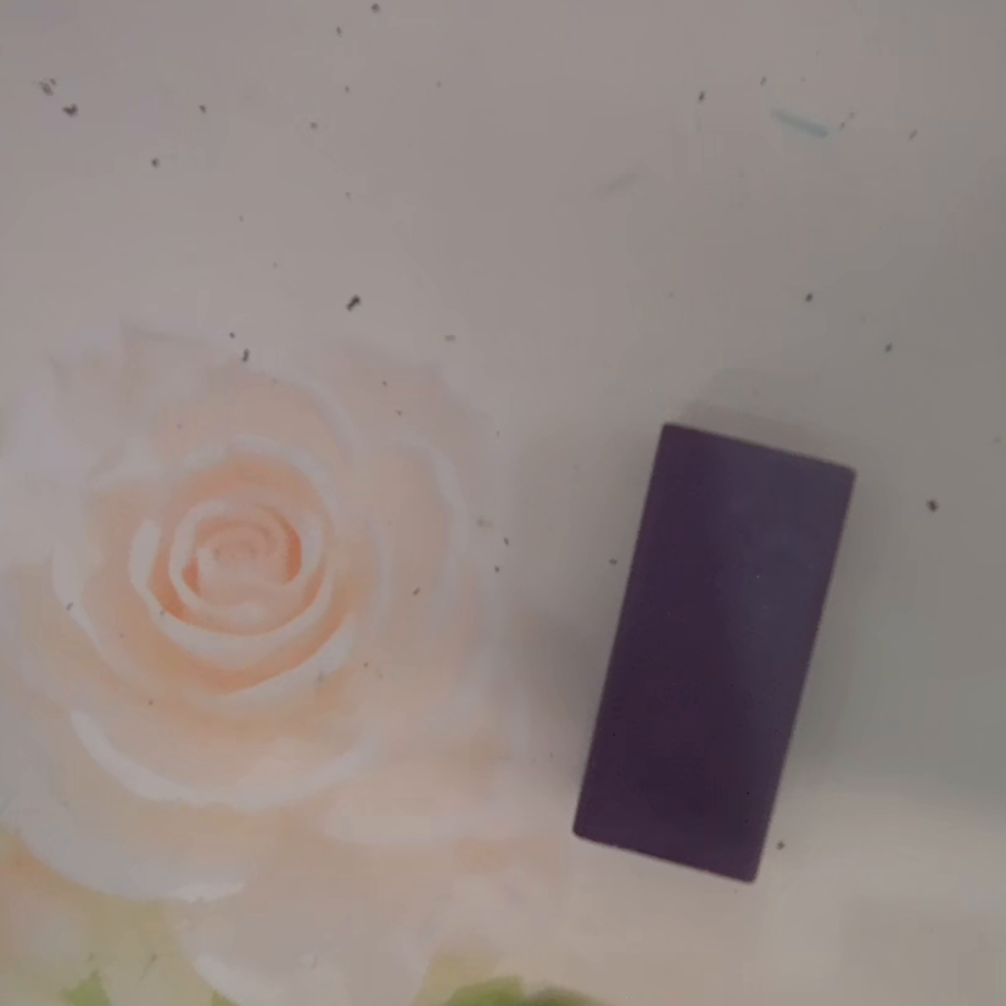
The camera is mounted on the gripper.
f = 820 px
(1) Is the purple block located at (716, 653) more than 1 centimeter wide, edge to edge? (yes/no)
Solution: Yes
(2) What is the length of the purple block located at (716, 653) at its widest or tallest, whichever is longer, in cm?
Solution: 6.2 centimeters
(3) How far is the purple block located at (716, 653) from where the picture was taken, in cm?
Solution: 12.6 centimeters
